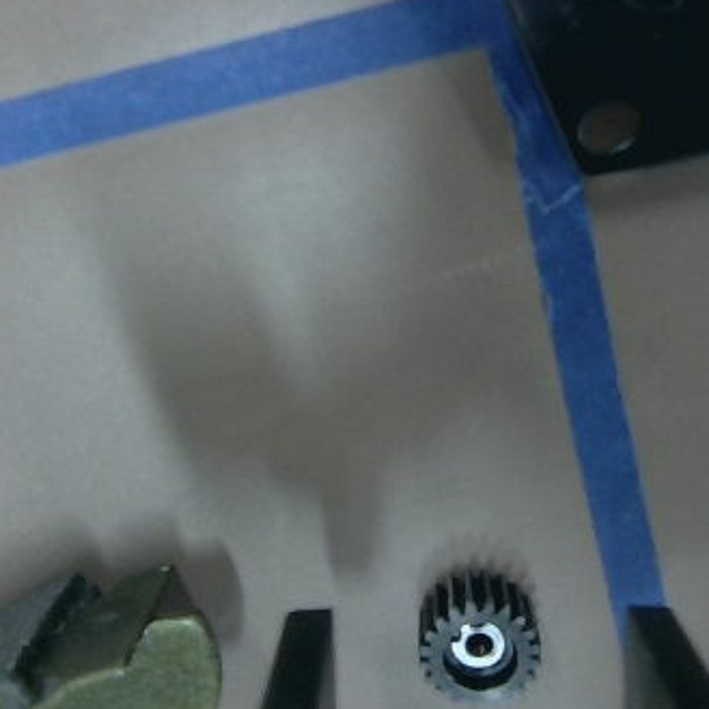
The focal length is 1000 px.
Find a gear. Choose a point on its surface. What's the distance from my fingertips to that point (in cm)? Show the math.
Where the fingertips would meet: pixel (477, 664), depth ≈ 16.0 cm
Gear: pixel (477, 630), depth ≈ 17.7 cm
Forward = object depth - fingertip depth = 17.7 - 16.0 = 1.7 cm
Right of the fingertips ≈ 0.1 cm
Down from the fingertips ≈ 0.0 cm
Distance = √(forward² + right² + down²) = √(1.7² + 0.1² + 0.0²) = 1.7 cm
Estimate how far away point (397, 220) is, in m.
0.165
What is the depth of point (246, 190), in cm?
16.4
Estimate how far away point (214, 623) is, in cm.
18.6
